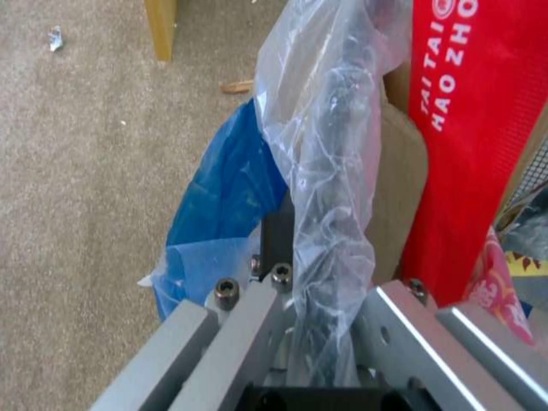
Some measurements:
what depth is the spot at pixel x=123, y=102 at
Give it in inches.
18.1 inches

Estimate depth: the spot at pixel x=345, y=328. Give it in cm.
8.8 centimetres

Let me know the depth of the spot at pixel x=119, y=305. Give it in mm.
368 millimetres

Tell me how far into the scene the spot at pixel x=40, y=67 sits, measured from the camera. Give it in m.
0.459 metres

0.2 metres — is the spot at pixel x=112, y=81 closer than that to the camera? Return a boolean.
False

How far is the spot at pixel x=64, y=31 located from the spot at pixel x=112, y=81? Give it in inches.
4.8 inches

